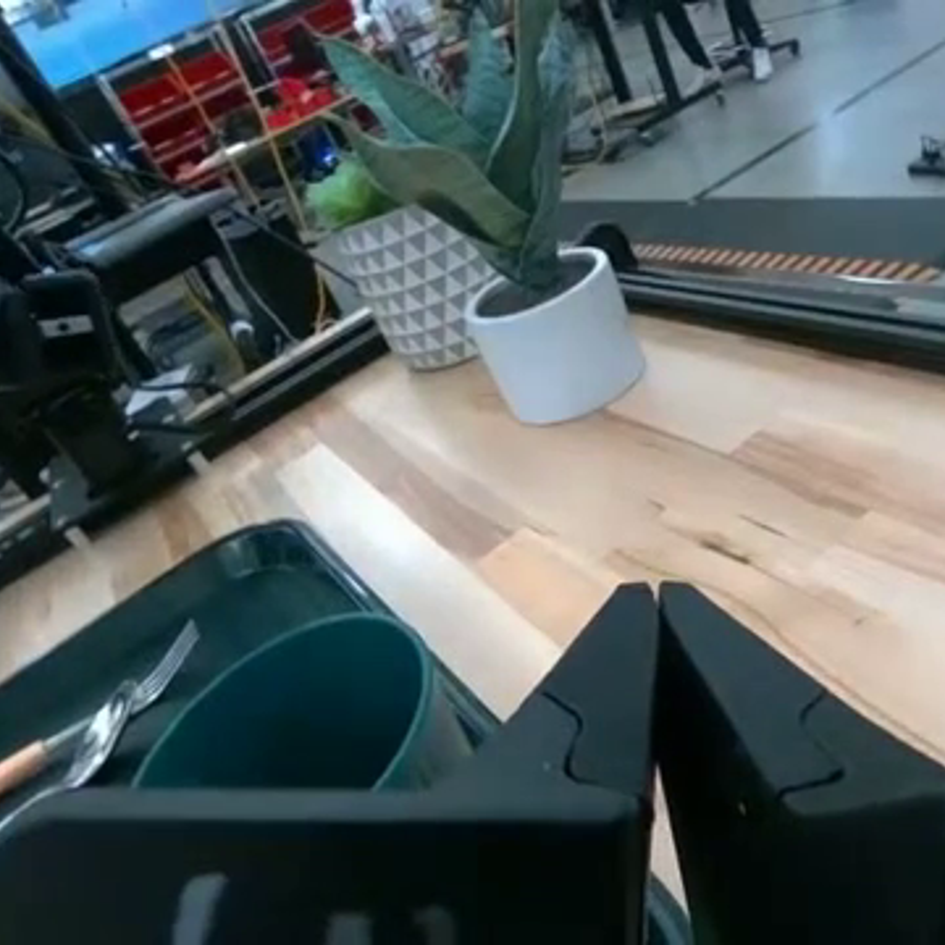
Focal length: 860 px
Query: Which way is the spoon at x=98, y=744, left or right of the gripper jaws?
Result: left
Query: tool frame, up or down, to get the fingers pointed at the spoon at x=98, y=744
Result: down
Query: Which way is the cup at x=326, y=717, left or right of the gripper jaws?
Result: left
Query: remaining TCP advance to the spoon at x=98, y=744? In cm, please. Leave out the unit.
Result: 22.4
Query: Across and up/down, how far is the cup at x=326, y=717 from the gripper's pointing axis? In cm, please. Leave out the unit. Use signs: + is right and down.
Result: -7.9, 9.0
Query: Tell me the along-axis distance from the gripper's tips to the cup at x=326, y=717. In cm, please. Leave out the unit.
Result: 10.4
